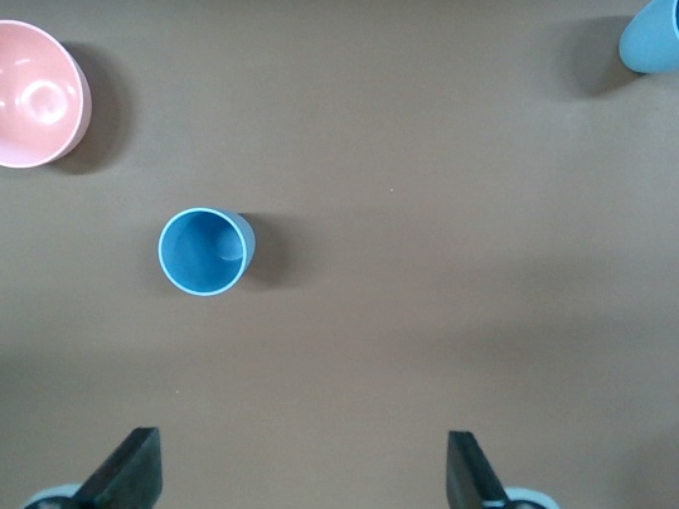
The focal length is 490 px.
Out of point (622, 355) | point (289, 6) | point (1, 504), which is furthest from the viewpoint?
point (1, 504)

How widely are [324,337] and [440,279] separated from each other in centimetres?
14.5

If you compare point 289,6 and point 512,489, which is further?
point 512,489

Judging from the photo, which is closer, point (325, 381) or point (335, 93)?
point (335, 93)

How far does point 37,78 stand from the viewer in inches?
19.82

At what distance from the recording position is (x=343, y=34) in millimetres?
504

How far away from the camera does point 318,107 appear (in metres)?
0.515

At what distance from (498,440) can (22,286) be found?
0.578 m

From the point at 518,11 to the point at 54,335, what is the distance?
617 mm

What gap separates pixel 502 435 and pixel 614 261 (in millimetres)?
236

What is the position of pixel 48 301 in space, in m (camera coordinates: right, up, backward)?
(-0.332, -0.054, -0.552)

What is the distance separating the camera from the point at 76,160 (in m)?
0.528

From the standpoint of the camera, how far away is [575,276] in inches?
21.13

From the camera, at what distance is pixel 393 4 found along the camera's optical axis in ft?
1.637

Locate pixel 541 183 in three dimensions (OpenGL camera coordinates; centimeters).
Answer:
(21.6, 7.6, -52.2)

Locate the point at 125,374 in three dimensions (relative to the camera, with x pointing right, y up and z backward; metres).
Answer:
(-0.250, -0.141, -0.564)

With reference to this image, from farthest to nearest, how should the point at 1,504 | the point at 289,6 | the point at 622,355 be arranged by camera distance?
the point at 1,504, the point at 622,355, the point at 289,6

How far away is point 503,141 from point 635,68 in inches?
5.82

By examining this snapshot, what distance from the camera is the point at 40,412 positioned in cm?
57.3

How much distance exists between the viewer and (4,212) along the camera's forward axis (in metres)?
0.537

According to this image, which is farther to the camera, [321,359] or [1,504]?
[1,504]

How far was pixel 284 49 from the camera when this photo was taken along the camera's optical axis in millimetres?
507

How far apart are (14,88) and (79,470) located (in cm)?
44.2
